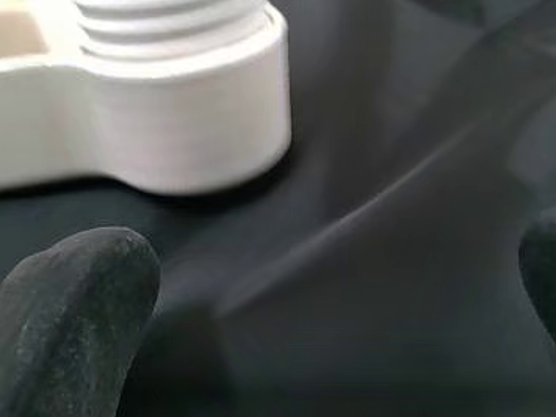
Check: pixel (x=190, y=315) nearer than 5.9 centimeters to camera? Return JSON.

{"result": false}

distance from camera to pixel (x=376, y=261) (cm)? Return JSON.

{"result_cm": 15.5}

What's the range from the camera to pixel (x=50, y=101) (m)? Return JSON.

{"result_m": 0.160}

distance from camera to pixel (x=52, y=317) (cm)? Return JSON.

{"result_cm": 6.9}

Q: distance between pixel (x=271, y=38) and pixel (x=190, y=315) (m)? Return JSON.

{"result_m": 0.072}

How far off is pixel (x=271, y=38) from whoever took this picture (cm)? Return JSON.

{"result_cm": 16.0}

